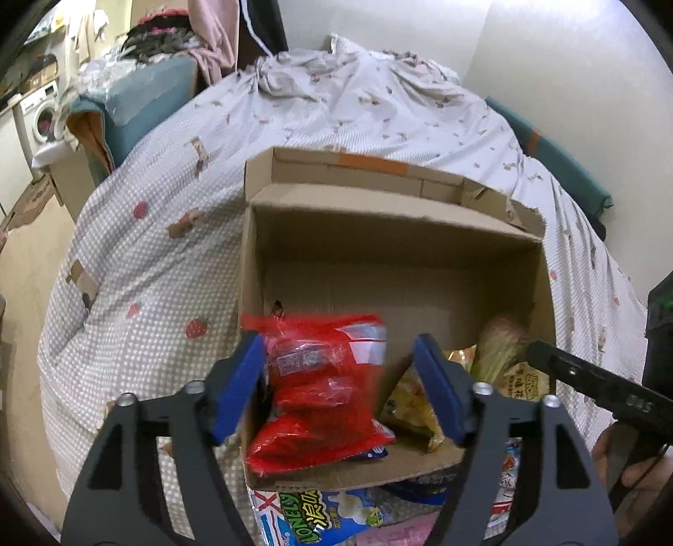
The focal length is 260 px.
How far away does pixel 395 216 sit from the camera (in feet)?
0.576

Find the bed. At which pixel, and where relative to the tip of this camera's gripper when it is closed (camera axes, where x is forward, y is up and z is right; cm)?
(147,252), offset (12.1, 5.5, -22.9)

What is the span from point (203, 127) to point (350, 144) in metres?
0.308

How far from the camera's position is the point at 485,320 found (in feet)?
0.915

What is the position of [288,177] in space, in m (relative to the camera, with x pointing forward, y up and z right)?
(0.314, 0.117, -0.063)

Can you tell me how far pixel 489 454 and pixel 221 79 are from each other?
3.241ft

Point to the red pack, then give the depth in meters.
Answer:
(324, 391), 0.123 meters

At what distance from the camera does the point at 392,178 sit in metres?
0.339

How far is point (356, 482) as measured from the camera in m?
0.122

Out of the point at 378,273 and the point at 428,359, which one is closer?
the point at 428,359

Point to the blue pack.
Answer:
[332,513]

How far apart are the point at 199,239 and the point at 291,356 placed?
236 mm

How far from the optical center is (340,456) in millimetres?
129

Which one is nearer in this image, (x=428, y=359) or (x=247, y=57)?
(x=428, y=359)

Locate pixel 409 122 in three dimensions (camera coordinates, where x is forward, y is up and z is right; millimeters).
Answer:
(690, 456, 222)

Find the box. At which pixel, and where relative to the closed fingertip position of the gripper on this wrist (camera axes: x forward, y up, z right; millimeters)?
(396, 248), offset (99, 54, 53)

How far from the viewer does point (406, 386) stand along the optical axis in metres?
0.200

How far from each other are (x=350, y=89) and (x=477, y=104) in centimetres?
60.6

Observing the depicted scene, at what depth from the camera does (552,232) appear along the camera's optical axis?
17.61 inches

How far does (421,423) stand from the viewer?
170mm
